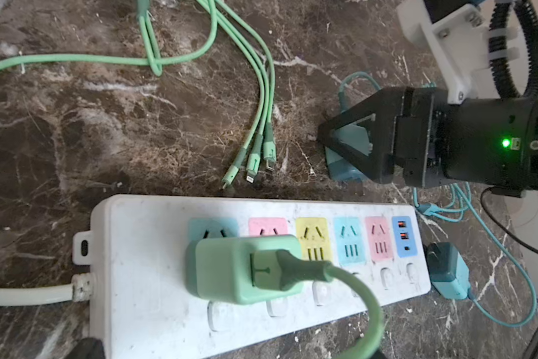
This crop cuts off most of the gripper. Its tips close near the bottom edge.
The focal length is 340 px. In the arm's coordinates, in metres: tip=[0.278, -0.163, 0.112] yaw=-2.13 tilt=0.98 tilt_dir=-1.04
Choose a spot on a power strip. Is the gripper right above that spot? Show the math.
Power strip: at (149, 281)
Going straight down, the gripper lands at: (132, 334)
Gap right in the image ~ 0.006 m
Gap up in the image ~ 0.022 m
Image right, in the arm's axes = (cos(yaw), sin(yaw)) = (cos(-2.13), sin(-2.13)) = (-0.531, -0.848)
Image up, in the arm's axes = (-sin(yaw), cos(yaw)) = (0.848, -0.531)
Move = gap right * image right + gap up * image up = 0.006 * (-0.531, -0.848) + 0.022 * (0.848, -0.531) = (0.015, -0.017) m
Goal = tip + move = (0.278, -0.163) + (0.015, -0.017) = (0.293, -0.180) m
Length of the move = sqrt(0.015**2 + (-0.017)**2) = 0.023 m
Lined up (within 0.02 m)? 0.023 >= 0.02, so no
